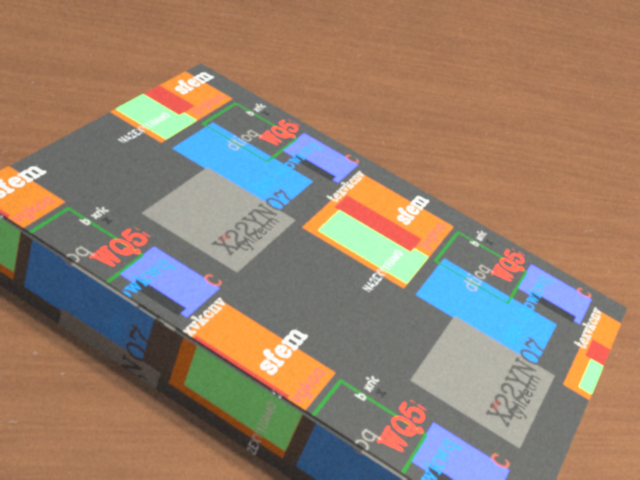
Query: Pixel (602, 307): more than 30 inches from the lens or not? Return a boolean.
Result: False
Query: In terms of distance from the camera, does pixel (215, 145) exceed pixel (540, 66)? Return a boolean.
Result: False
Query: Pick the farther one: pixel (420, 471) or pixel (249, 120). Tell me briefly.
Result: Looks like pixel (249, 120).
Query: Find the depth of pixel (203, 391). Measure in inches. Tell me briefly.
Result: About 11 inches from the camera.
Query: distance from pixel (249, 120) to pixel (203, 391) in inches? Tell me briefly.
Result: Close to 5 inches.
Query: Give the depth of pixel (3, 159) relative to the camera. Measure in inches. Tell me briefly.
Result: Pixel (3, 159) sits about 14 inches away.
